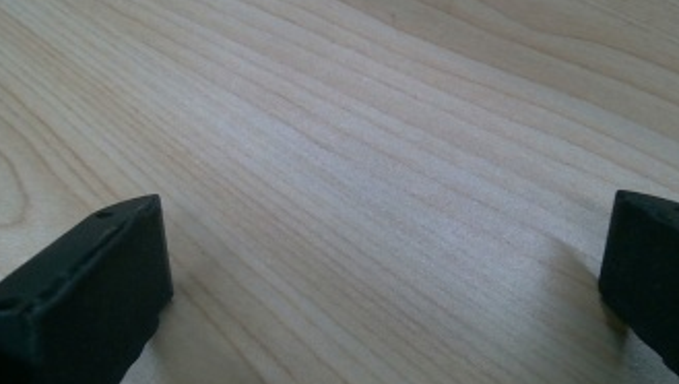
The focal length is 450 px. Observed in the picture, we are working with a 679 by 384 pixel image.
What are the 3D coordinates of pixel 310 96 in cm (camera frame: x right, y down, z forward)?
(-0.8, -2.6, 12.1)

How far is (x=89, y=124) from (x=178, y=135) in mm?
24

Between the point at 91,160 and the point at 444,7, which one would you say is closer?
the point at 91,160

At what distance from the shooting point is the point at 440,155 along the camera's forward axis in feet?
0.372

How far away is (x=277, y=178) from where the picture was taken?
0.365ft

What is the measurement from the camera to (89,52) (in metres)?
0.128

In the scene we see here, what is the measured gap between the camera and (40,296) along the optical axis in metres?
0.055

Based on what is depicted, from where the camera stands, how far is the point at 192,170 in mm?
112

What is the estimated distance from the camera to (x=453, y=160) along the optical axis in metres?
0.113

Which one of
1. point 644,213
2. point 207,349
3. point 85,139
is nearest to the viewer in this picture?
point 644,213

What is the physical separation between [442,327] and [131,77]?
10.4 centimetres

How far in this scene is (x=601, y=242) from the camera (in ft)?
0.340

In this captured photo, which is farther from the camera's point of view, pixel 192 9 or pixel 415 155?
pixel 192 9

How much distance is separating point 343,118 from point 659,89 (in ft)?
0.288

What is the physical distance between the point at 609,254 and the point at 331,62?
0.274 ft

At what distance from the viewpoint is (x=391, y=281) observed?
101 mm

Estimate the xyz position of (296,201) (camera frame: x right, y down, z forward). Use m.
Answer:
(-0.010, 0.002, 0.109)

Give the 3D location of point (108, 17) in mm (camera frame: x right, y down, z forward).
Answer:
(-70, -53, 133)

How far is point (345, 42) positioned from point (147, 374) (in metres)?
0.097

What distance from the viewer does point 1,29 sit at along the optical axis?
0.132m

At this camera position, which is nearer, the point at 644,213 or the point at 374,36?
the point at 644,213

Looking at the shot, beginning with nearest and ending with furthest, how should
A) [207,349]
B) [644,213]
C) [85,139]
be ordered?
1. [644,213]
2. [207,349]
3. [85,139]

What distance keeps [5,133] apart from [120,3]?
0.051 metres
